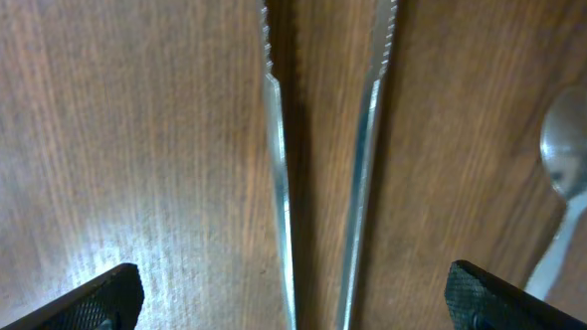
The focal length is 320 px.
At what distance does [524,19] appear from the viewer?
108mm

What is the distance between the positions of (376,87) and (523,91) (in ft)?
0.179

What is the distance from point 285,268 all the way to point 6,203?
0.381 ft

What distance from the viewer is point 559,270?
144 millimetres

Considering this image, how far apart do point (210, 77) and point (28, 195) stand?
89 millimetres

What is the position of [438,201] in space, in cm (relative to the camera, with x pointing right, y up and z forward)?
(5.9, -1.5, 13.1)

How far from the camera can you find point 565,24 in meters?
0.109

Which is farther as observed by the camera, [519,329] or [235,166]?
[235,166]

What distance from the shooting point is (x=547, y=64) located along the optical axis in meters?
0.113

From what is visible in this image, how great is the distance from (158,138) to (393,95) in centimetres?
8.8

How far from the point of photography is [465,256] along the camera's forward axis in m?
0.141

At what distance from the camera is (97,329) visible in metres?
0.079

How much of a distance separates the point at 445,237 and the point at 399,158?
0.141ft

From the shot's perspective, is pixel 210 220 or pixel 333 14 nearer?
pixel 333 14

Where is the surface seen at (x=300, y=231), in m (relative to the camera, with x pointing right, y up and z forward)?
(0.003, -0.028, 0.135)

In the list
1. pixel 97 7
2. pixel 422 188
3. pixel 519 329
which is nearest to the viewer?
pixel 519 329

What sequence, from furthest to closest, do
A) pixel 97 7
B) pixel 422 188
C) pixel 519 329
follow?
pixel 422 188 → pixel 97 7 → pixel 519 329

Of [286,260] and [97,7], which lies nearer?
[97,7]

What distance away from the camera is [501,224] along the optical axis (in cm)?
13.6

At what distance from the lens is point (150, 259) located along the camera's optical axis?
0.456 feet

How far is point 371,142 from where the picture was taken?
0.122 meters

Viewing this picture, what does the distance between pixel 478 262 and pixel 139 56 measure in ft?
0.527

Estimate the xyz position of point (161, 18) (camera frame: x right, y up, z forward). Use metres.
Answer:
(-0.044, 0.049, 0.107)
